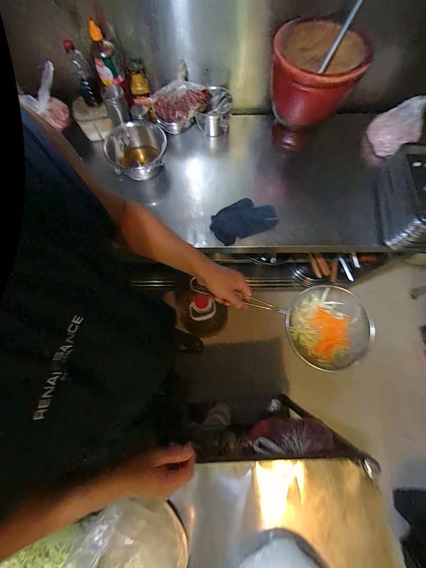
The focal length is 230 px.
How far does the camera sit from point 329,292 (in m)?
0.550

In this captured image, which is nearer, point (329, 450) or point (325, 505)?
point (325, 505)

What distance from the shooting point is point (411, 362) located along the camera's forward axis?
56.55 inches

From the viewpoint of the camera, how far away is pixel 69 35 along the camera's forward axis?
657mm

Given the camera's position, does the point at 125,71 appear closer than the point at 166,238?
No

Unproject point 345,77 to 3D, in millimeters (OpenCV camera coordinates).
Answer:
(348, -545, 596)

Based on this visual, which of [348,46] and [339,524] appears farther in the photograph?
[348,46]

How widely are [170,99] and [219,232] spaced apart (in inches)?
19.05

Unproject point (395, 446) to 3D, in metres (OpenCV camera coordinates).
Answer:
(1.032, 0.918, 1.280)

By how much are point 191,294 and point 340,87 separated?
0.988 meters

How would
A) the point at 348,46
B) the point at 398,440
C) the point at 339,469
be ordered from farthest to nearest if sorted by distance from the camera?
the point at 398,440, the point at 348,46, the point at 339,469

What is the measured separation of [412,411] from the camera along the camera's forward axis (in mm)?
1347

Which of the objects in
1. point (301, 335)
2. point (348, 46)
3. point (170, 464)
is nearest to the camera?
point (170, 464)

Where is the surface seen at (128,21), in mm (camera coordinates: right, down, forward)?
(-251, -777, 671)

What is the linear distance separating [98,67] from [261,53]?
0.513 metres

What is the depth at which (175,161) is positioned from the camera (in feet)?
2.821

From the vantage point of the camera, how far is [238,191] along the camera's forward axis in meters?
0.800

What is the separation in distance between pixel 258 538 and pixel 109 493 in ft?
1.497

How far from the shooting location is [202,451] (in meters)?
0.788

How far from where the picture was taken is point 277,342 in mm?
1489

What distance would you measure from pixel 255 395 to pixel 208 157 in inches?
48.28

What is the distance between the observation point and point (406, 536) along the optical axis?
109.4 cm

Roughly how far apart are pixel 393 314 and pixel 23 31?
2195 mm
